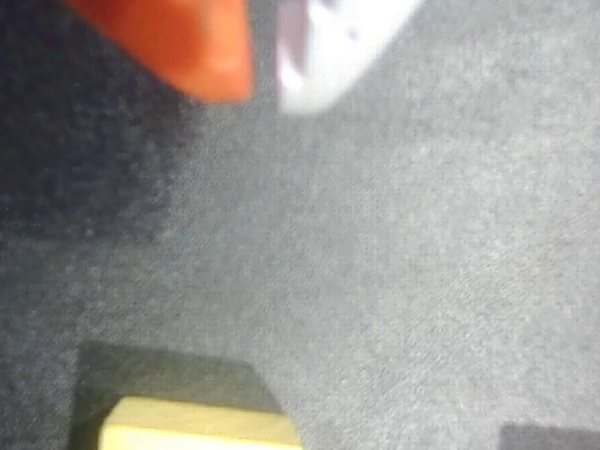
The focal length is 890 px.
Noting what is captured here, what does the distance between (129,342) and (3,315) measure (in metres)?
0.021

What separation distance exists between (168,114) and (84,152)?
15 millimetres

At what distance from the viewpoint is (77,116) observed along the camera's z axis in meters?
0.143

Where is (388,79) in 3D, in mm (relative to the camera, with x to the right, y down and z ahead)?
(15, -24, 148)

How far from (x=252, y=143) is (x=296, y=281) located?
2.4cm

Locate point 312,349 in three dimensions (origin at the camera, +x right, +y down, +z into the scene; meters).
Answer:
(0.002, 0.020, 0.143)

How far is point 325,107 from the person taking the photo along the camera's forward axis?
0.147 metres

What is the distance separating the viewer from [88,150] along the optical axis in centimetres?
14.3

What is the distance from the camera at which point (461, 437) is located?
0.470 ft

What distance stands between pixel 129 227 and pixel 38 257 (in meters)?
0.015

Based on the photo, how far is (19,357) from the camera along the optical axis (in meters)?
0.139

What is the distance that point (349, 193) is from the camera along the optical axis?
14.6 cm

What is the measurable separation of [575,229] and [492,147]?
0.020 metres

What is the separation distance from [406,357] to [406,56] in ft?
0.165

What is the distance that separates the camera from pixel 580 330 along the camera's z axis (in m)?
0.147

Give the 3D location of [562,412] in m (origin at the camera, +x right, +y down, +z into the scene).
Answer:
(0.044, 0.031, 0.145)

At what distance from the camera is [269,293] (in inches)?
5.62

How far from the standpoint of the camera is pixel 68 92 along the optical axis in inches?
5.64
